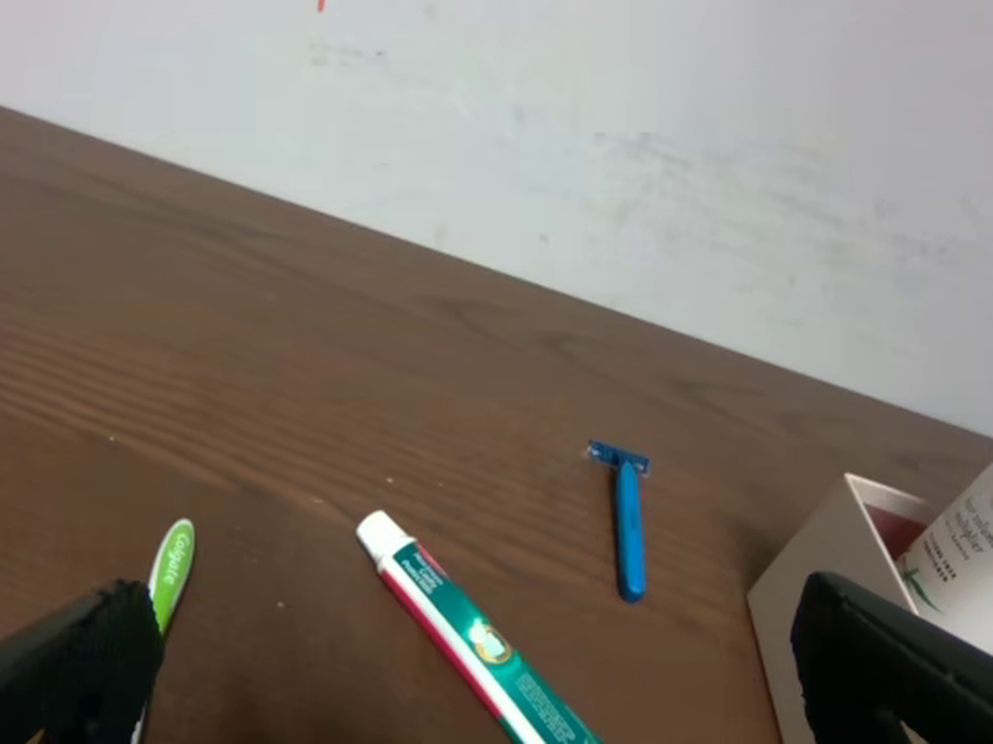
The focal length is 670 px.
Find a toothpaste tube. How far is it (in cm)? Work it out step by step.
Location: (522, 701)
Endpoints: (451, 658), (489, 623)
Apparent span = sqrt((489 - 451)^2 + (658 - 623)^2) = 52 px
Real span: about 2.0 cm
Distance = focal length * real span / apparent span = 670 * 2.0 / 52 = 25.8 cm
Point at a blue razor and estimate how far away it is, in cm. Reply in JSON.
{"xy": [632, 463], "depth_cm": 40.3}
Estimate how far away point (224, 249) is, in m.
0.503
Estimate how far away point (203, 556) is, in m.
0.280
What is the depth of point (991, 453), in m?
0.607
